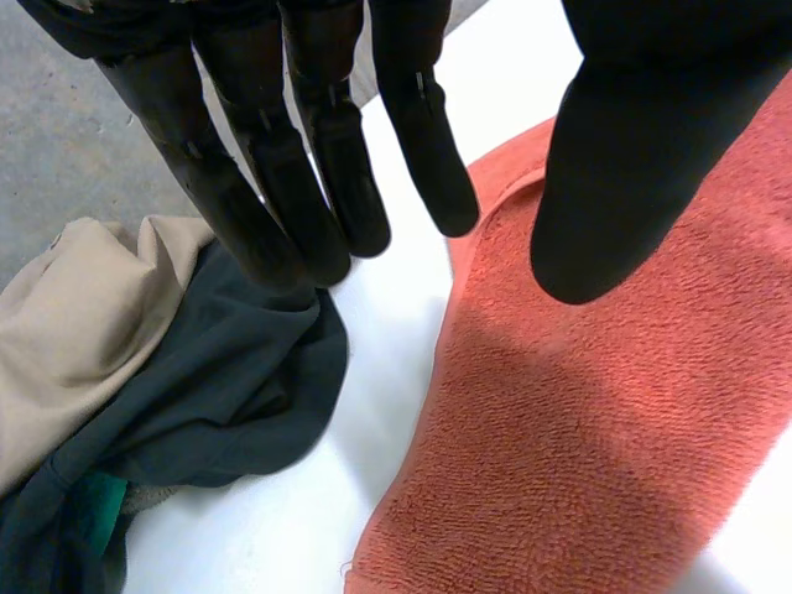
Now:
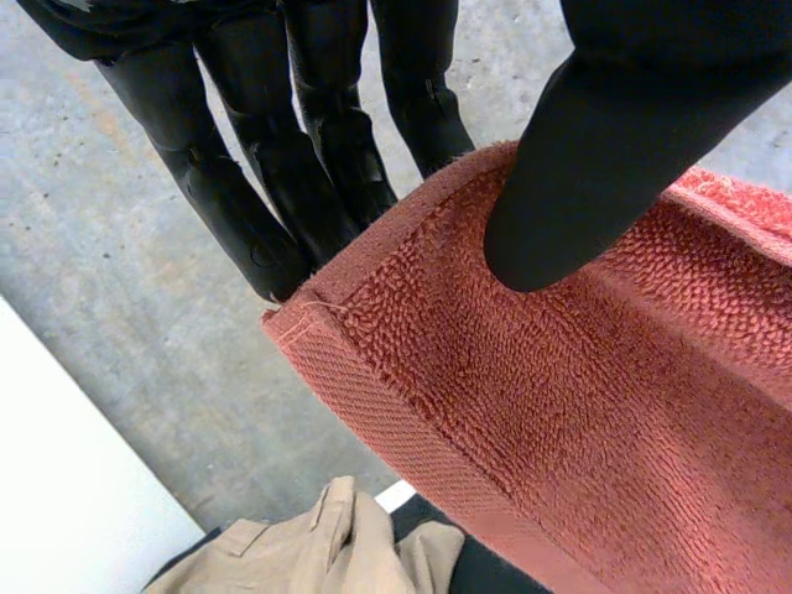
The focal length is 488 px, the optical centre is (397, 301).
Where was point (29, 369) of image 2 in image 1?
out of view
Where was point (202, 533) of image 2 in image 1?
out of view
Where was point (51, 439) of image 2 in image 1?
out of view
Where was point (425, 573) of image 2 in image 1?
[148, 243]
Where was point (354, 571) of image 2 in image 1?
[52, 261]
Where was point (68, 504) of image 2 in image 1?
out of view
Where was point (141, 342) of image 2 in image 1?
out of view
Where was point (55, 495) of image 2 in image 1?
out of view
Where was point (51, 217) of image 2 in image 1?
out of view
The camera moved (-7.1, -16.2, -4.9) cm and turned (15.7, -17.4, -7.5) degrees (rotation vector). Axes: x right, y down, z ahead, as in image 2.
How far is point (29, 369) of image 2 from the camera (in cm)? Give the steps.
In image 1: out of view, so can't triangulate
Depth ≈ 56.2 cm
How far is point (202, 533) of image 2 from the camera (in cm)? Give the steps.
In image 1: out of view, so can't triangulate
Depth ≈ 65.3 cm
